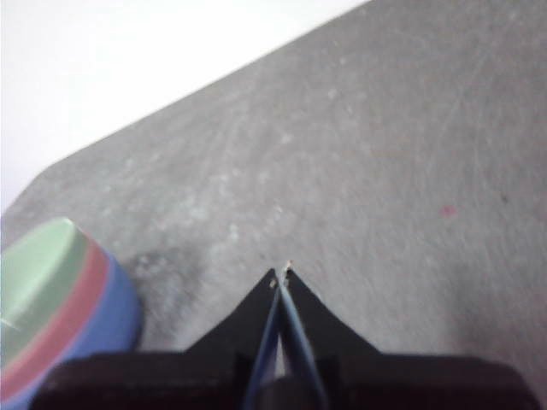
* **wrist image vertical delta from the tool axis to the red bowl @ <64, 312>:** down by 100 millimeters
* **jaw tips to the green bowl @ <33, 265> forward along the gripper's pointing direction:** 185 millimeters
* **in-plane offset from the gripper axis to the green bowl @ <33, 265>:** left by 217 millimeters / down by 102 millimeters
